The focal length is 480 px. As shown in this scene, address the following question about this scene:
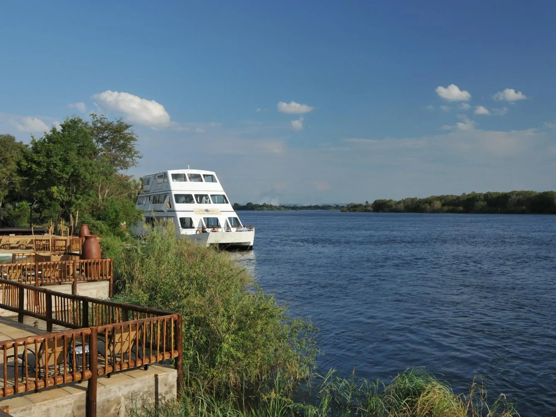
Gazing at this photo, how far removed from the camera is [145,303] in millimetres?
10274

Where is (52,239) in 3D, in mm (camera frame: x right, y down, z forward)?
(-10198, 1390, 22023)

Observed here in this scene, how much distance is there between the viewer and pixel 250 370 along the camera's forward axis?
28.7ft

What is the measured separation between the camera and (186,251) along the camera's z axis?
768 inches

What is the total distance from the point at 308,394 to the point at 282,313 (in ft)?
15.9

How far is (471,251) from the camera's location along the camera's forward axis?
37.2 metres

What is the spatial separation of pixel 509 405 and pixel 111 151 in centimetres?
4713

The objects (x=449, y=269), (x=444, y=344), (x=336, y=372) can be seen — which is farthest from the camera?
(x=449, y=269)

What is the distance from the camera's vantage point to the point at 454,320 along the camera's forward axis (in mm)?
15188

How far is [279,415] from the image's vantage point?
24.6ft

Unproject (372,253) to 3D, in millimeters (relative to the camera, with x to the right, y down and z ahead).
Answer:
(7211, 3399, 36702)

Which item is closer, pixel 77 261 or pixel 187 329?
pixel 187 329

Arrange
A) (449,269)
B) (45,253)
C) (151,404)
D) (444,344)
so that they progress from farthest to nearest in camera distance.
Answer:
1. (449,269)
2. (45,253)
3. (444,344)
4. (151,404)

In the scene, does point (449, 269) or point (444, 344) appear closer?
point (444, 344)

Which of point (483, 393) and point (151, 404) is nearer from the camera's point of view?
point (151, 404)

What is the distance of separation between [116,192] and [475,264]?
30850mm

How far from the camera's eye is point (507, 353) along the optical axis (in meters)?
11.8

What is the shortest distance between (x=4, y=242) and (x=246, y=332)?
73.1 feet

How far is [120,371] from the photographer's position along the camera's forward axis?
7104 mm

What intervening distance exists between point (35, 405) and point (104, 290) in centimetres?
933

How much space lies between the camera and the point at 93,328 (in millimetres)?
6363

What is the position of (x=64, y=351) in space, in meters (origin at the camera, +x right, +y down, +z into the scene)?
(-2.69, 1.80, 6.13)

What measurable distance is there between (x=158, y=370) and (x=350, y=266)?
2227 centimetres
